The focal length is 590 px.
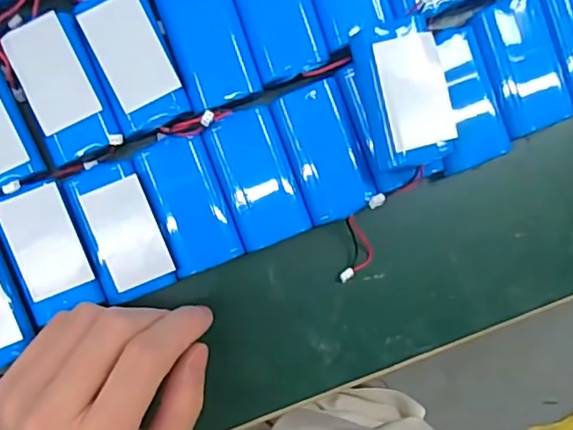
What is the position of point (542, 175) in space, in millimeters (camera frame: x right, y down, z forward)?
(136, -19, 342)

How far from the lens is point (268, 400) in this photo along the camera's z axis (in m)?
0.31

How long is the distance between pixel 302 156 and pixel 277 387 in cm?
12.2

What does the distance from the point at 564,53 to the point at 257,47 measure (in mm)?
157

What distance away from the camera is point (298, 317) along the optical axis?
1.036 feet

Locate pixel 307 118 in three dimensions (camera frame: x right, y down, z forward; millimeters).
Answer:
(9, -47, 309)

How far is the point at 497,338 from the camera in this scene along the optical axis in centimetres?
112.8

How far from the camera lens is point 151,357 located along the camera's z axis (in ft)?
0.73

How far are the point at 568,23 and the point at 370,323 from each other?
0.597 feet

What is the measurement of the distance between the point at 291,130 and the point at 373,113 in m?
0.04

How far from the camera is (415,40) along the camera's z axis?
0.969 ft

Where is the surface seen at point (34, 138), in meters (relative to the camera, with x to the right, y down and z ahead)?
(-0.124, -0.037, 0.284)

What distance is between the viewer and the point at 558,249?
0.34 meters

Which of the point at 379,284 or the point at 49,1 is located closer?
the point at 49,1

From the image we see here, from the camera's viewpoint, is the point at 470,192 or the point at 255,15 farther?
the point at 470,192

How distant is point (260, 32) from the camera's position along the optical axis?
12.08 inches

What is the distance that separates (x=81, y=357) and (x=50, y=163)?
0.11 meters

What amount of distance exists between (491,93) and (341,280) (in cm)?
12.1

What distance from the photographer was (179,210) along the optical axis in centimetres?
29.2

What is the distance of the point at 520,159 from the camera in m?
0.34
